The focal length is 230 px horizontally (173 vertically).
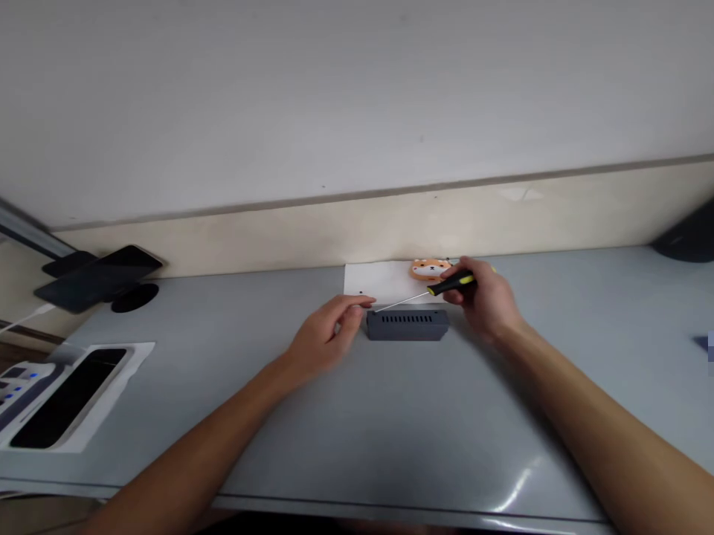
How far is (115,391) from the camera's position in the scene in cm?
31.0

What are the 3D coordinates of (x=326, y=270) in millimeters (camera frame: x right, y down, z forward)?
(-62, 8, 457)

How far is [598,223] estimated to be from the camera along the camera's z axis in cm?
44.7

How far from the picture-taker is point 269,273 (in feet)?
1.525

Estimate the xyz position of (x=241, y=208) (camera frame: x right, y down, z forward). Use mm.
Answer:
(-191, -127, 363)

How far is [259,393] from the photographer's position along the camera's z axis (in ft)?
0.823

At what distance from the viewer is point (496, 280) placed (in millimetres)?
258

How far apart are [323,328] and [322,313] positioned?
23 mm

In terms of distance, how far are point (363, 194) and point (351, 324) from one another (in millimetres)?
242

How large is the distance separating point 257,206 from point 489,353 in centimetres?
41.7

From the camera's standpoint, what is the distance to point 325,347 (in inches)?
10.40

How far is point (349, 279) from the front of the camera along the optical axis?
428 millimetres

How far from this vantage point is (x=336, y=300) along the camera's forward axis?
11.62 inches

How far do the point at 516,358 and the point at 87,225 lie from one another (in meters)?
0.663

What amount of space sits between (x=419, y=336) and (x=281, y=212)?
1.030 ft

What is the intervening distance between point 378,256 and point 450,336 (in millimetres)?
209

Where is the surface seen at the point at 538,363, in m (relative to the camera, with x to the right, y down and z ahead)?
(0.172, 0.121, 0.242)

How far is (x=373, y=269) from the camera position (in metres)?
0.445
